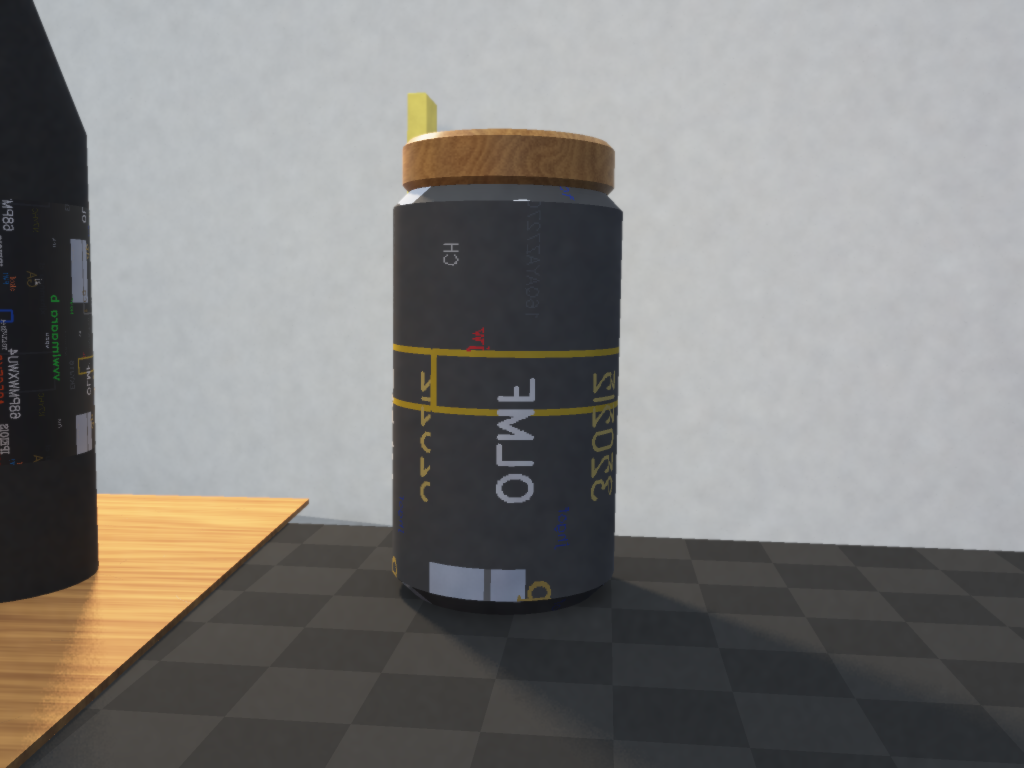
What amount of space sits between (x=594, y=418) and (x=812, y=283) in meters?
3.08

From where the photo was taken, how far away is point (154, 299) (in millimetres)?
4091

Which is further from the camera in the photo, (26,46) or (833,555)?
(833,555)

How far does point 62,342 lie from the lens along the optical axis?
0.28 meters

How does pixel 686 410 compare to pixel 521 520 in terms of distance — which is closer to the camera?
pixel 521 520

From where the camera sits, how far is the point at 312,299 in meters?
3.83

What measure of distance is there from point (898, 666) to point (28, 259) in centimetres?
26.1

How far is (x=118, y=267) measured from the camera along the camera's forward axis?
13.585 feet

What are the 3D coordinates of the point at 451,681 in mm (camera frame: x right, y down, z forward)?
(-15, 72, 232)

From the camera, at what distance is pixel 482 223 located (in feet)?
0.86

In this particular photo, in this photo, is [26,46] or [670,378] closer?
[26,46]

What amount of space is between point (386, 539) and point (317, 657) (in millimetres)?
117

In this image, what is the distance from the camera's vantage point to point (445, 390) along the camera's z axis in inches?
10.68

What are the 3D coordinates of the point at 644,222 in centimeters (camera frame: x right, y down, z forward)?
(46.3, -56.4, 335.5)

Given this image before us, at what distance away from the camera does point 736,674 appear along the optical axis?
238 millimetres

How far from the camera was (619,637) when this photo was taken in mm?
263

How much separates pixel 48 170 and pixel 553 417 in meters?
0.16

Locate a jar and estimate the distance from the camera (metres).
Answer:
[505,369], 0.266 metres
